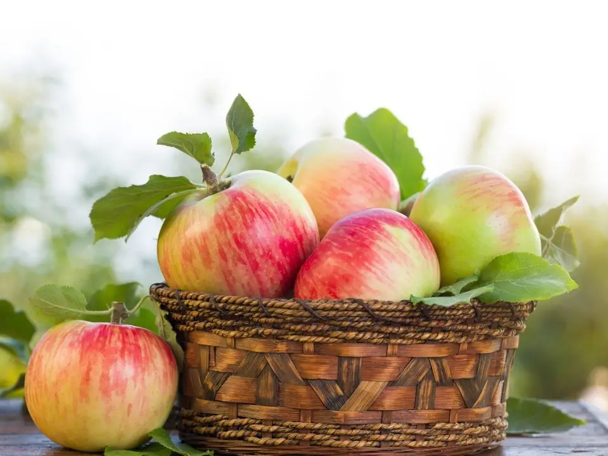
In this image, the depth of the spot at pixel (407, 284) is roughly 56.5 centimetres.
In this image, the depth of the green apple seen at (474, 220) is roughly 58.5 centimetres.
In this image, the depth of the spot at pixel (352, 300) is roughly 54.7 centimetres.
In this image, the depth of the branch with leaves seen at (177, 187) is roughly 61.7 centimetres.
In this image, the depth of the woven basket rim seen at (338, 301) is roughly 54.8 centimetres.
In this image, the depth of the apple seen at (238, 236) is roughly 58.1 centimetres.
